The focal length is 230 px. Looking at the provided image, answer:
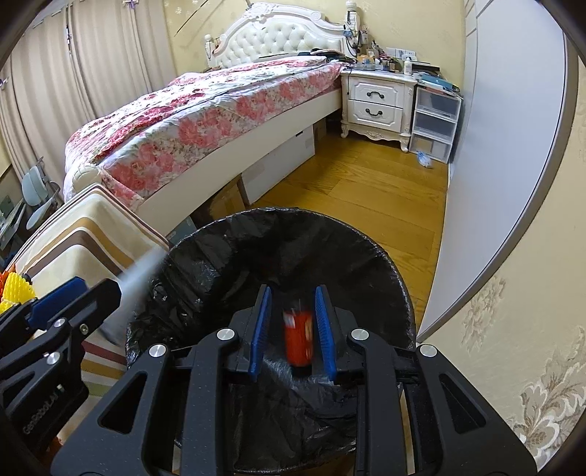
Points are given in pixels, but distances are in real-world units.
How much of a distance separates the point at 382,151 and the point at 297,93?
77.0cm

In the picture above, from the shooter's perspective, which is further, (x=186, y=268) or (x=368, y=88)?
(x=368, y=88)

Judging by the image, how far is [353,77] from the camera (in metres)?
1.25

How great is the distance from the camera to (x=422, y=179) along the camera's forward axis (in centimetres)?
120.8

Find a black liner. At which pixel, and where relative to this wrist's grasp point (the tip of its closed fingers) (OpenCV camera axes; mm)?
[227, 234], offset (-82, -38, 141)

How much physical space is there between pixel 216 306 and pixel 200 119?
2.275 feet

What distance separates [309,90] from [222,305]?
1.28 m

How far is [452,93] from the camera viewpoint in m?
0.96

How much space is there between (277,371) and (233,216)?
0.668 feet

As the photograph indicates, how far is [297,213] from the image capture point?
26.1 cm

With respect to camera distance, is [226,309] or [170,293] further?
[226,309]

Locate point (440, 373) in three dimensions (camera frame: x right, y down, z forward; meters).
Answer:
(0.048, 0.045, 0.052)

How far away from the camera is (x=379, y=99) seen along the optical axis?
4.173 feet

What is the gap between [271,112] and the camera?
961mm

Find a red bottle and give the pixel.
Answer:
(299, 339)

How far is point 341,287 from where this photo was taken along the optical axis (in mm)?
248

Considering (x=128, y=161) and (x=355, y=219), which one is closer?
(x=128, y=161)

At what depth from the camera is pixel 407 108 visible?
1211mm

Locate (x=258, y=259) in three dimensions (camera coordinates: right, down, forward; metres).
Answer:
(-0.045, 0.029, 0.279)
